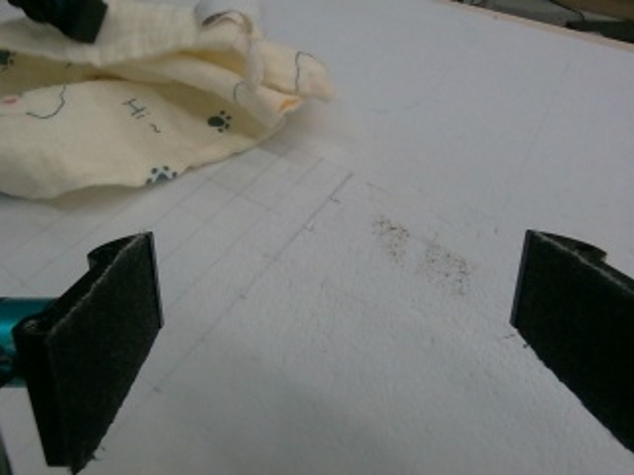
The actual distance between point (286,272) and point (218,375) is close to 52 mm.
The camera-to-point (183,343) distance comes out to 159 mm.
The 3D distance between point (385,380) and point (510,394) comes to 44 mm.
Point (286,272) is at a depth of 184 mm.
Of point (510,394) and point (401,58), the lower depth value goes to point (510,394).
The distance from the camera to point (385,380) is 155 mm.
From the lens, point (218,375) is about 152 mm away.
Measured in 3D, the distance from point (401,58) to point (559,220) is 172 mm.
